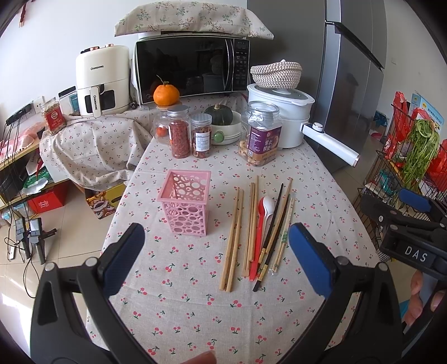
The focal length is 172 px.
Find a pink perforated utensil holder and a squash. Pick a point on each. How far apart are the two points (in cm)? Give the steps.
Pink perforated utensil holder: at (186, 204), depth ≈ 25.6 cm
Squash: at (223, 123), depth ≈ 52.1 cm
Difference in the image plane ≈ 21.7 cm
Depth difference = 52.1 - 25.6 = 26.5 cm
Total distance = √(difference in the image plane² + depth difference²) = √(21.7² + 26.5²) = 34.3 cm
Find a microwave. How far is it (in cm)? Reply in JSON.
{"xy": [192, 70], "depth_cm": 54.9}
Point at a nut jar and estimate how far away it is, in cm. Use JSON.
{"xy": [262, 137], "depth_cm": 41.3}
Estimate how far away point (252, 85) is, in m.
0.539
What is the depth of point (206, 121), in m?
0.431
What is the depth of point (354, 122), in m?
0.685
